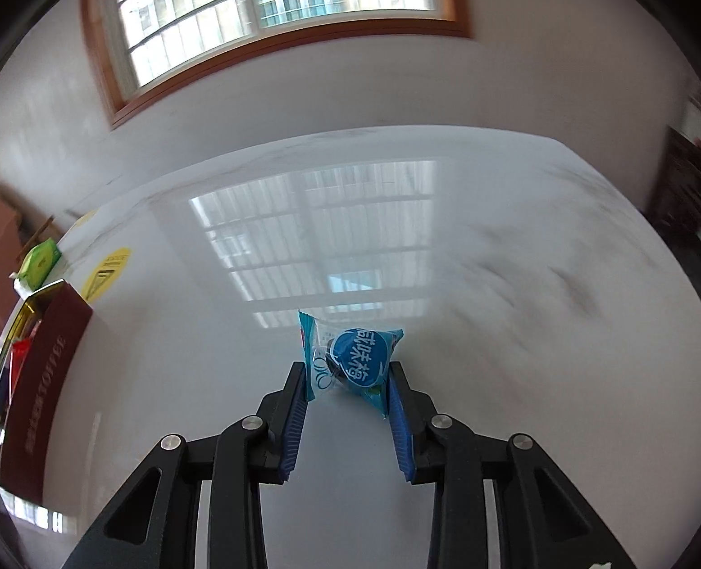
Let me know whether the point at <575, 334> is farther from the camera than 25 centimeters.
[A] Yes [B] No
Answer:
[B]
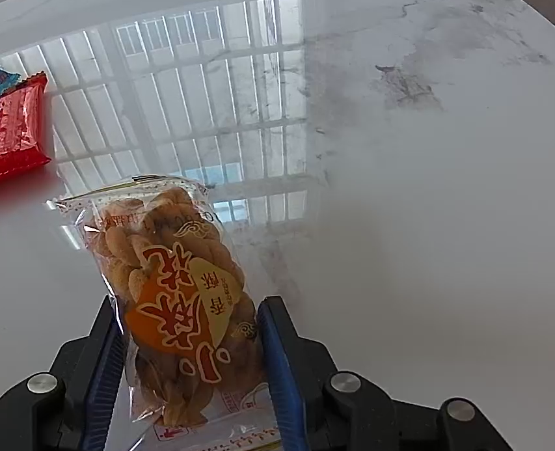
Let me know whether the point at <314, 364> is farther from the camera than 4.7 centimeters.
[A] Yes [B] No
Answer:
[A]
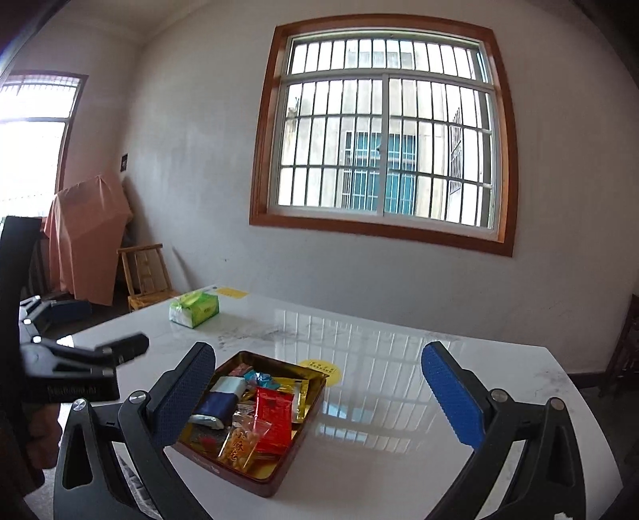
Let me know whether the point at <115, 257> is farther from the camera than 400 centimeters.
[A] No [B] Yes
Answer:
[A]
